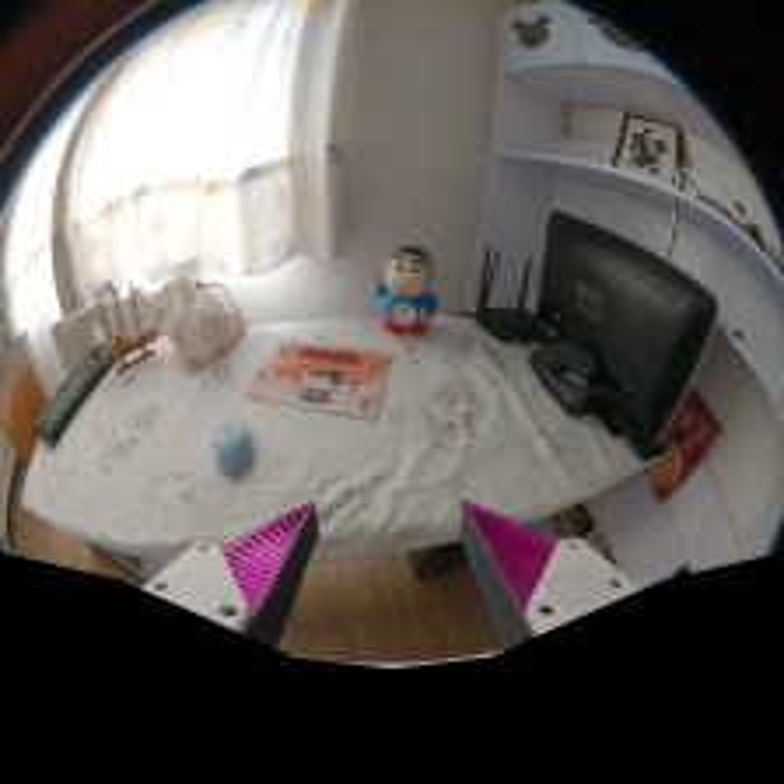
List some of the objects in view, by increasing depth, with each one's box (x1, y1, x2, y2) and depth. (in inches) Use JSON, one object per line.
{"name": "blue cylindrical candle", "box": [214, 424, 256, 476], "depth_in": 15.8}
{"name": "orange placemat", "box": [245, 343, 392, 420], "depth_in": 23.4}
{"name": "cartoon boy figurine", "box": [371, 245, 438, 336], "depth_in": 25.5}

